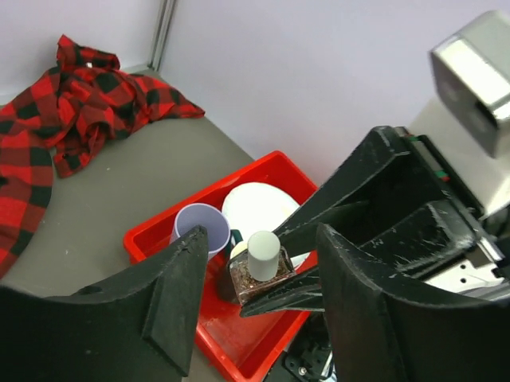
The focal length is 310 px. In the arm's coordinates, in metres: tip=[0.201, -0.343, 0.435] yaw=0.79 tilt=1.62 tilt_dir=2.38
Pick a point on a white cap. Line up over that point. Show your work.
White cap: pixel (263, 243)
Where the gripper would land: (260, 232)
Error right in the image ≈ 0.002 m
Error up in the image ≈ -0.005 m
Image right, in the arm's axes = (cos(yaw), sin(yaw)) = (cos(0.79), sin(0.79)) = (0.704, 0.710)
Image up, in the arm's axes = (-sin(yaw), cos(yaw)) = (-0.710, 0.704)
Move = error right · image right + error up · image up = 0.002 · (0.704, 0.710) + (-0.005) · (-0.710, 0.704) = (0.005, -0.002) m
Goal = tip + move = (0.201, -0.343) + (0.005, -0.002) = (0.206, -0.345) m
Distance to move = √(0.005² + (-0.002)²) = 0.005 m
Lined up to begin with (within 0.02 m)? 0.005 < 0.02, so yes
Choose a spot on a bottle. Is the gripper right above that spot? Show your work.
Bottle: pixel (263, 266)
Where the gripper would land: (260, 232)
Error right in the image ≈ 0.006 m
Error up in the image ≈ -0.012 m
Image right, in the arm's axes = (cos(yaw), sin(yaw)) = (cos(0.79), sin(0.79)) = (0.704, 0.710)
Image up, in the arm's axes = (-sin(yaw), cos(yaw)) = (-0.710, 0.704)
Move = error right · image right + error up · image up = 0.006 · (0.704, 0.710) + (-0.012) · (-0.710, 0.704) = (0.013, -0.004) m
Goal = tip + move = (0.201, -0.343) + (0.013, -0.004) = (0.214, -0.347) m
Distance to move = √(0.013² + (-0.004)²) = 0.014 m
Lined up (within 0.02 m)? 0.014 < 0.02, so yes
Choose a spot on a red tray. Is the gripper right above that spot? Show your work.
Red tray: pixel (241, 346)
Where the gripper would land: (260, 232)
Error right in the image ≈ 0.152 m (measured in the arm's xy plane; from this camera angle, the point appears left of the landing spot)
Error up in the image ≈ 0.076 m (measured in the arm's xy plane; from this camera angle, the point appears below the landing spot)
Image right, in the arm's axes = (cos(yaw), sin(yaw)) = (cos(0.79), sin(0.79)) = (0.704, 0.710)
Image up, in the arm's axes = (-sin(yaw), cos(yaw)) = (-0.710, 0.704)
Move = error right · image right + error up · image up = 0.152 · (0.704, 0.710) + 0.076 · (-0.710, 0.704) = (0.053, 0.161) m
Goal = tip + move = (0.201, -0.343) + (0.053, 0.161) = (0.254, -0.182) m
Distance to move = √(0.053² + 0.161²) = 0.169 m
Lined up (within 0.02 m)? 0.169 ≥ 0.02, so no
